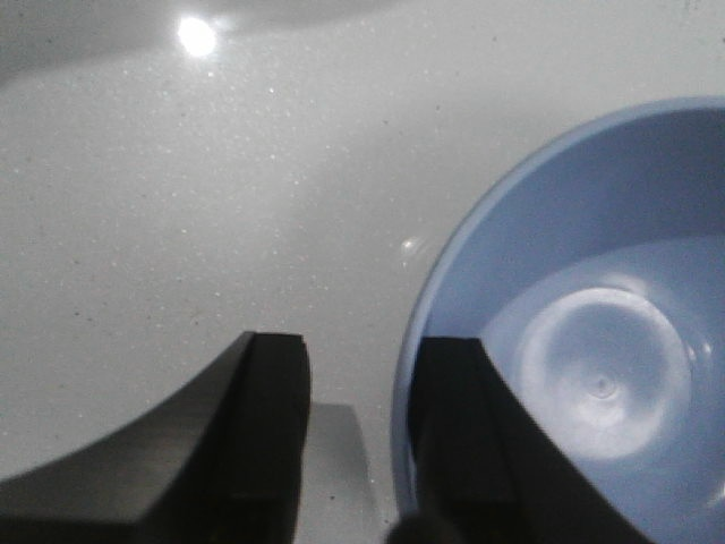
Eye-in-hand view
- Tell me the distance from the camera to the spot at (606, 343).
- 16.6 cm
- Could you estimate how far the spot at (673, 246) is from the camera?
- 15.9 cm
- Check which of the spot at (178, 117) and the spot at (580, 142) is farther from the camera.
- the spot at (178, 117)
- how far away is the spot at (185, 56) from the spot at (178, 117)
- 1.9 cm
